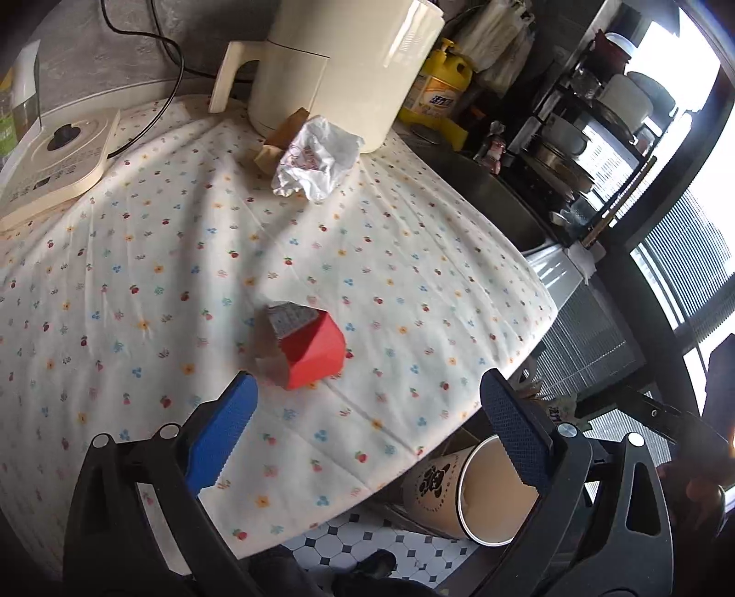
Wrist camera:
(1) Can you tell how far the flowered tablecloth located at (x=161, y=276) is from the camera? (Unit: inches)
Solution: Close to 6.6 in.
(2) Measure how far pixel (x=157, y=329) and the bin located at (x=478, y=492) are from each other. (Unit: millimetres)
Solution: Close to 746 mm.
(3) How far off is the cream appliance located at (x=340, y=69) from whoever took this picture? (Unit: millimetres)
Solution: About 244 mm.
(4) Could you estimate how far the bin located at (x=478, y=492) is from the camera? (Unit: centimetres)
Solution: That's 54.3 cm.
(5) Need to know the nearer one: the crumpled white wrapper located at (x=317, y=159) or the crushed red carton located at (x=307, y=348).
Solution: The crushed red carton sits closer.
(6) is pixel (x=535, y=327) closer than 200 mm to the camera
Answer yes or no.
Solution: No.
